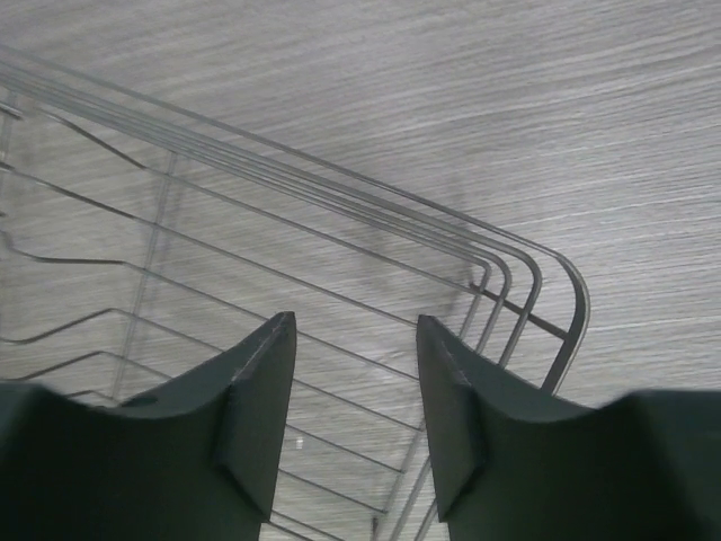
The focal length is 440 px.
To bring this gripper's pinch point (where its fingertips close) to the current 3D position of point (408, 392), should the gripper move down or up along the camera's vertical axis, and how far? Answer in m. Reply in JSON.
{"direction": "down", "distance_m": 0.060}

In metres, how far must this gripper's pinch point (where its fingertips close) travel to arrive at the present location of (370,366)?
0.138

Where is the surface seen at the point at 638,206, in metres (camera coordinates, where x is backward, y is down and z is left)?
(-0.243, -0.035, -0.153)

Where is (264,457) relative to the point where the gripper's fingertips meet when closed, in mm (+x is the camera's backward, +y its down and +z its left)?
(47, 26, 20)

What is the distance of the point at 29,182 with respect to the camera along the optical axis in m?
0.292

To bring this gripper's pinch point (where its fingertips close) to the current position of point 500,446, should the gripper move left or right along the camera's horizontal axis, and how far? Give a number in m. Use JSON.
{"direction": "right", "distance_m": 0.022}

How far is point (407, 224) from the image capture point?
0.262 meters

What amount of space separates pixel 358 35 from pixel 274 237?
127 mm

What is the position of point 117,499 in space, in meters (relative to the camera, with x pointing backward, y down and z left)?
(-0.048, 0.025, 0.027)

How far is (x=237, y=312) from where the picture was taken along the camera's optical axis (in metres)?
0.287

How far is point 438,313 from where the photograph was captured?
0.881ft

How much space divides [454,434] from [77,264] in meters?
0.300

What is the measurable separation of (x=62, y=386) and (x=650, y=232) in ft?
1.307

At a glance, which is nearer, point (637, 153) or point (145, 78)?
point (637, 153)

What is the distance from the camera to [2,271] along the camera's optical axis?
1.004 feet

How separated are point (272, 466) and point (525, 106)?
22.3 cm

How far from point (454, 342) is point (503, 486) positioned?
5.4 cm

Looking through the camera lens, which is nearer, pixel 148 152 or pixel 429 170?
pixel 429 170

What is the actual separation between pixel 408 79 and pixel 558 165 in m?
0.097

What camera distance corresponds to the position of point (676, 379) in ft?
0.837

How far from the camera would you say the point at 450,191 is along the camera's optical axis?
0.256 metres

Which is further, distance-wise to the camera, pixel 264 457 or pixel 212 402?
pixel 264 457

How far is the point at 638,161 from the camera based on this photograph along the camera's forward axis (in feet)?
0.786

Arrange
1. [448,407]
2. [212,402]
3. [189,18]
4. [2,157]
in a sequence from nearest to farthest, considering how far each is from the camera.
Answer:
[212,402] < [448,407] < [189,18] < [2,157]

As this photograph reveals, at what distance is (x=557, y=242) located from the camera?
25.2 centimetres

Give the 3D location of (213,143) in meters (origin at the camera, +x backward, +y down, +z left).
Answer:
(-0.270, -0.078, 0.092)

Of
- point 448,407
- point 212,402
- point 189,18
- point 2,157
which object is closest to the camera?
point 212,402
